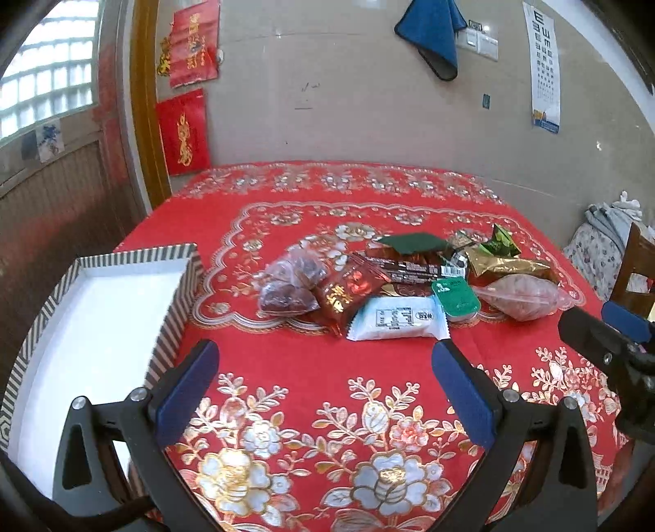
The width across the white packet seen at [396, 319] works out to 38 millimetres.
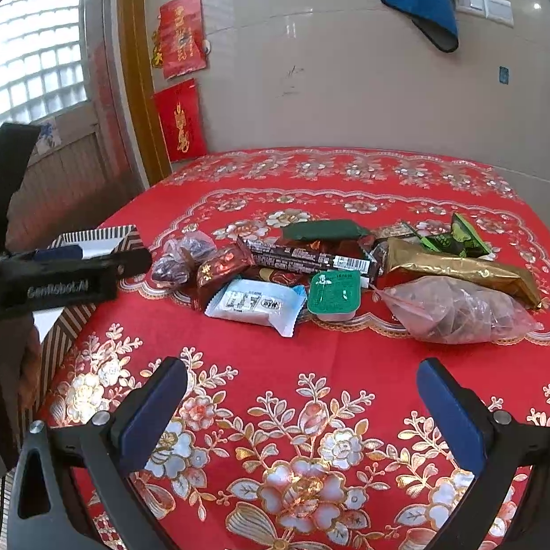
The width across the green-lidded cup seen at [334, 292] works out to 45 millimetres.
